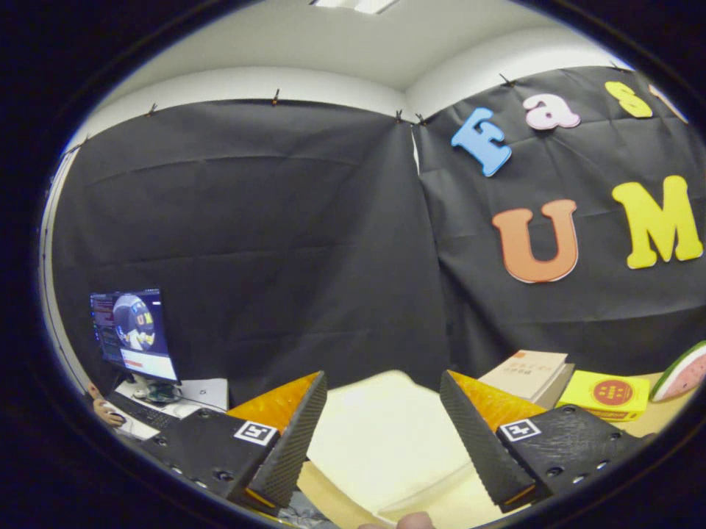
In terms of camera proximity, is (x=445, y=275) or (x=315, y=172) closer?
(x=315, y=172)

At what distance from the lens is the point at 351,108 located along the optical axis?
0.89m

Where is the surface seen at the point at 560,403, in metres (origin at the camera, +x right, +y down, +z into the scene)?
(0.429, 0.355, 0.263)

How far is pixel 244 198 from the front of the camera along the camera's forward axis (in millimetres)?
750

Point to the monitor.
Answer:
(132, 332)

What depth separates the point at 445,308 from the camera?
3.127 ft

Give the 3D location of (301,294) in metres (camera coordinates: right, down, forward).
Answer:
(-0.193, 0.124, 0.856)

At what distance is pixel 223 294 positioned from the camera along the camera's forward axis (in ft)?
2.50

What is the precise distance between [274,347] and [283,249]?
0.43 m

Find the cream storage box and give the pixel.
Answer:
(382, 441)

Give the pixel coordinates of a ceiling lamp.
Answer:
[357,4]

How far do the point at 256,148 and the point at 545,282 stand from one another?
1200mm

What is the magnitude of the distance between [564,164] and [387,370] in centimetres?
114.9

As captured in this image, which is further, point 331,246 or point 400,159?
point 400,159

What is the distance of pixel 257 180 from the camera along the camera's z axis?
76.0cm

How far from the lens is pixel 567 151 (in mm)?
469

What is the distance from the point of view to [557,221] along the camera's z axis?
0.57 m

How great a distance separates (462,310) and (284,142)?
107.9cm

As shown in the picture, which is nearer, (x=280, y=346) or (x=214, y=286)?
(x=214, y=286)

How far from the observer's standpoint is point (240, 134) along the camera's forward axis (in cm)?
71.4

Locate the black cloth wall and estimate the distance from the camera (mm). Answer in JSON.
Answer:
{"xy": [265, 242], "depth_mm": 796}
